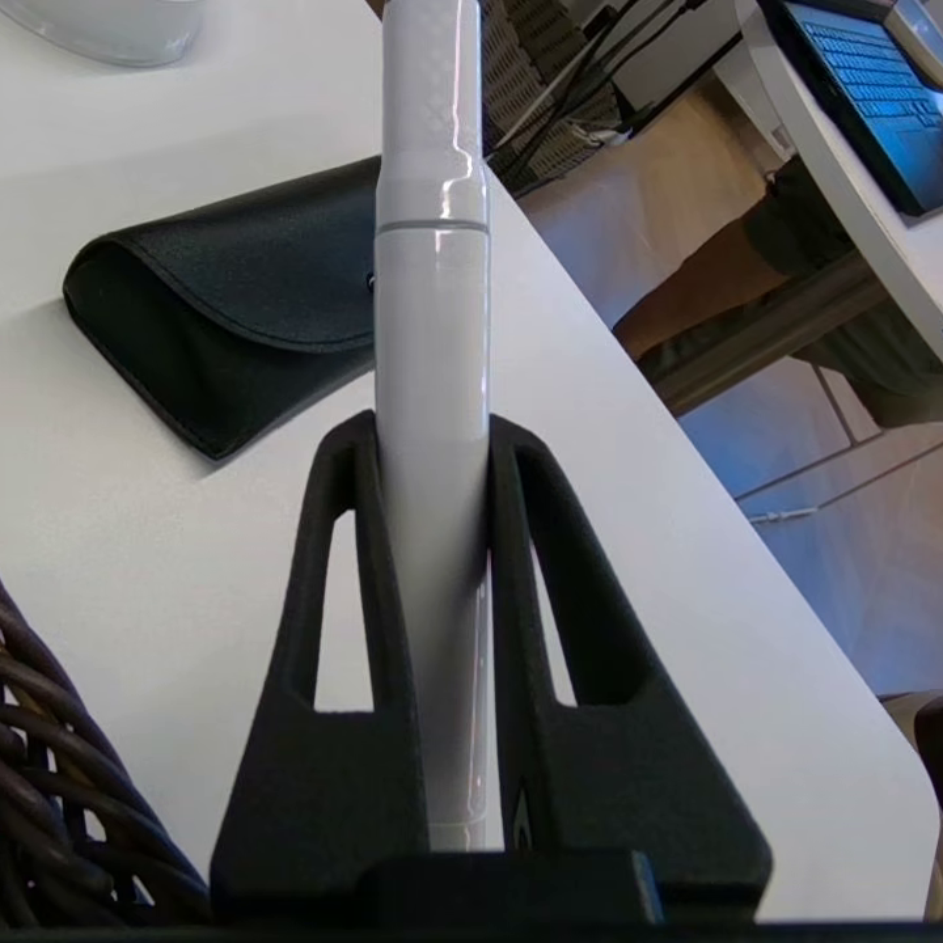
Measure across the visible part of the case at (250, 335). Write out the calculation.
Actual size: about 7.3 cm
Edges: (213, 205), (277, 426)
Size in pixels = sqrt((277 - 213)^2 + (426 - 205)^2) = 230 px
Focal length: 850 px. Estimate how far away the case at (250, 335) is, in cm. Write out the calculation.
Depth = focal length * actual size / size in pixels = 850 * 7.3 / 230 = 27.0 cm
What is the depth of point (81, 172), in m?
0.294
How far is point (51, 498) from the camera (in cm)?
23.4
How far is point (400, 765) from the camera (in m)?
0.075
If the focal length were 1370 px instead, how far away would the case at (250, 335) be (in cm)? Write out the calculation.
Depth = focal length * actual size / size in pixels = 1370 * 7.3 / 230 = 43.5 cm
